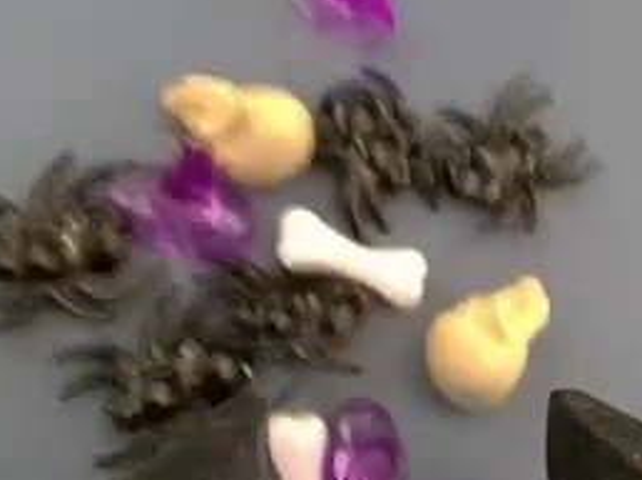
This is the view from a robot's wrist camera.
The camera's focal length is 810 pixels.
Q1. Along the image's horizontal, which way should someone push the white bone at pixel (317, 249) to move it toward the Halloween decoration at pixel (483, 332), left or right?
A1. Right

Q2. From the camera's view, which side of the white bone faces away from the Halloween decoration, left or right, so a sideways reach there won't hit the Halloween decoration?
A2. Left

Q3. With scissors working up from the picture's bottom, which of the white bone or the Halloween decoration do they reach first?
A3. The Halloween decoration

